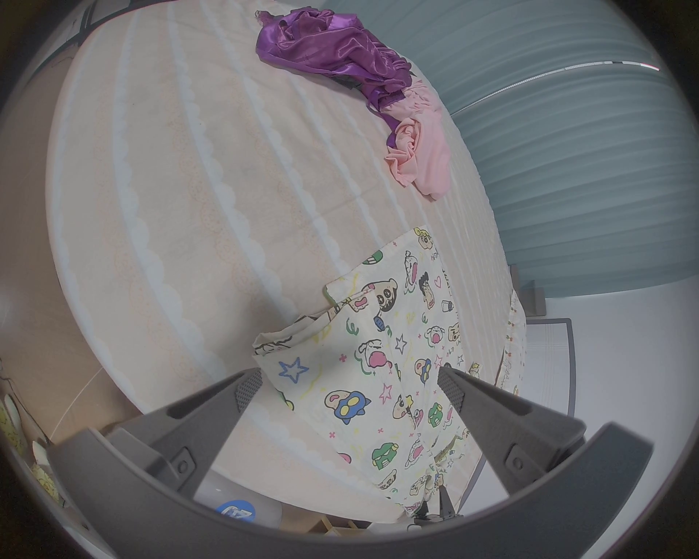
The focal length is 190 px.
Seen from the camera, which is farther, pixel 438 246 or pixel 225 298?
pixel 438 246

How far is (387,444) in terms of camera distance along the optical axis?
205mm

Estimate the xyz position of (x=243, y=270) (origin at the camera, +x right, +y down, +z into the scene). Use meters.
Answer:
(-0.086, -0.007, 0.143)

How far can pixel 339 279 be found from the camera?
19.9 centimetres

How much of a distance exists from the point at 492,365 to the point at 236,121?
965 millimetres

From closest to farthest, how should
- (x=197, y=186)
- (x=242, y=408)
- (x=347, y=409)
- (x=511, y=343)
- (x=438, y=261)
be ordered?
(x=242, y=408) < (x=197, y=186) < (x=347, y=409) < (x=438, y=261) < (x=511, y=343)

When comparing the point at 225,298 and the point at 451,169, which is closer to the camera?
the point at 225,298

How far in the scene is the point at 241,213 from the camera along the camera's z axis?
0.480 feet

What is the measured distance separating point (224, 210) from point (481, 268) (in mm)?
700

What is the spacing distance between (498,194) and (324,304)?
60.28 inches

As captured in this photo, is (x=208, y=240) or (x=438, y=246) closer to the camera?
(x=208, y=240)

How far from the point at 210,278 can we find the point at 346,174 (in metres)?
0.201

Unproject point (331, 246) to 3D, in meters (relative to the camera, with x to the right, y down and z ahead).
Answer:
(-0.018, -0.036, 0.202)

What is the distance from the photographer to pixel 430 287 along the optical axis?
30.9 cm

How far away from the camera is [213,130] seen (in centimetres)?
12.9

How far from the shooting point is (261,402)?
13.5 centimetres

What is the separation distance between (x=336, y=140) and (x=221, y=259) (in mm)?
218

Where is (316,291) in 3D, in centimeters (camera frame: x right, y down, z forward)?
(-3.2, 1.1, 18.4)

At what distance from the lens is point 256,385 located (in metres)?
0.085

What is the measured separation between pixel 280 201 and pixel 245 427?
0.210 m

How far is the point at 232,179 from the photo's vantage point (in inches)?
5.61

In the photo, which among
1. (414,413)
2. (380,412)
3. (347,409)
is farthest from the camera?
(414,413)

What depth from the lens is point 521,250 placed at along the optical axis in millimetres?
1163
